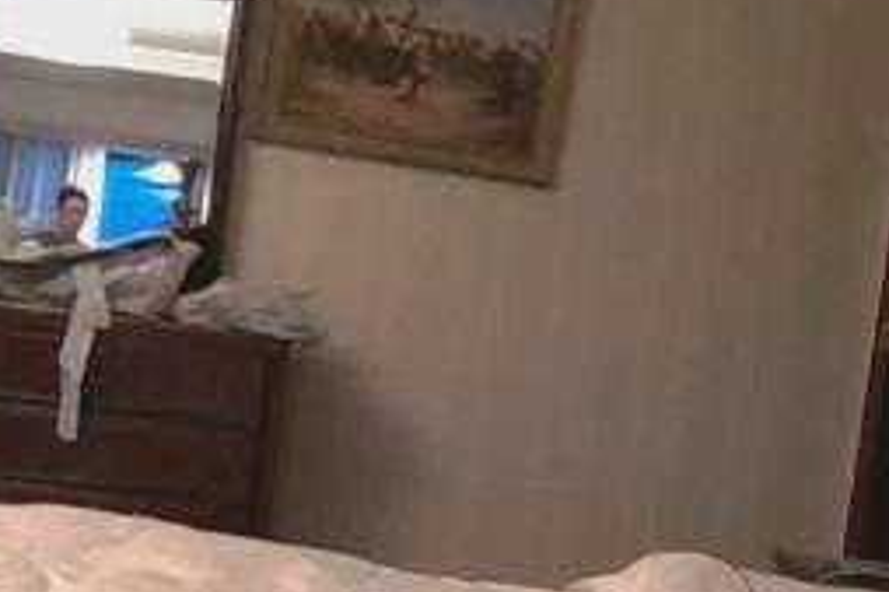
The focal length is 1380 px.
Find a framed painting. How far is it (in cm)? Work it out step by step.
Pixel: (421, 47)
Edges: (274, 23), (568, 71)
Apparent size = sqrt((568 - 274)^2 + (71 - 23)^2) = 298 px
Real size ≈ 80.2 cm
Distance from the camera = focal length * real size / apparent size = 1380 * 80.2 / 298 = 371.4 cm
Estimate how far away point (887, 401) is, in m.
3.740
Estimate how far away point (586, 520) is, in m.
3.861
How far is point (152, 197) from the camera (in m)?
3.640
